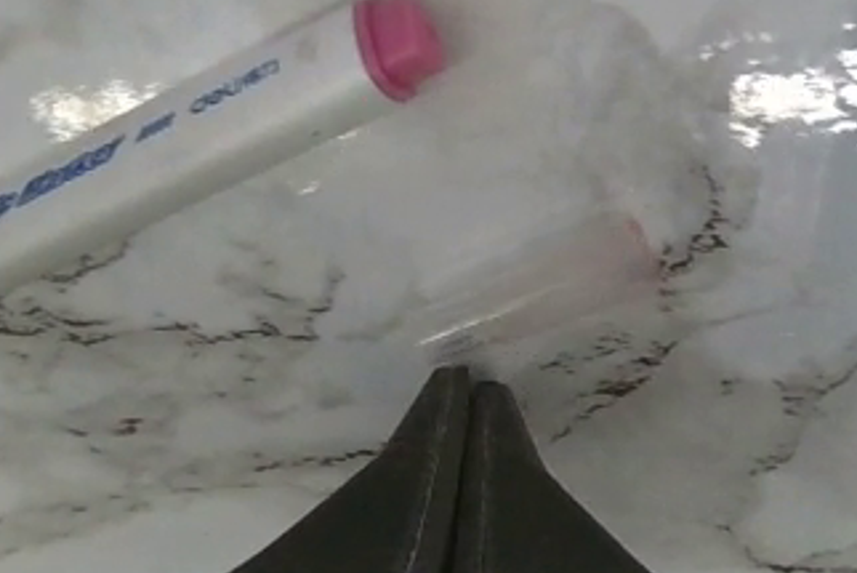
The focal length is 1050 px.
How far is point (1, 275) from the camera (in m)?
0.134
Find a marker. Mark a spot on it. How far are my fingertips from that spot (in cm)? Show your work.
Where the fingertips would meet: at (478, 411), depth ~ 14.9 cm
Marker: at (331, 73), depth ~ 11.8 cm
Forward = object depth - fingertip depth = 11.8 - 14.9 = -3.1 cm
Right of the fingertips ~ -1.5 cm
Down from the fingertips ~ -4.2 cm
Distance = sqrt(forward**2 + right**2 + down**2) = sqrt((-3.1)**2 + (-1.5)**2 + (-4.2)**2) = 5.4 cm
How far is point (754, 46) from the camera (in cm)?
12.7
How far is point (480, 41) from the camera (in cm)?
12.8
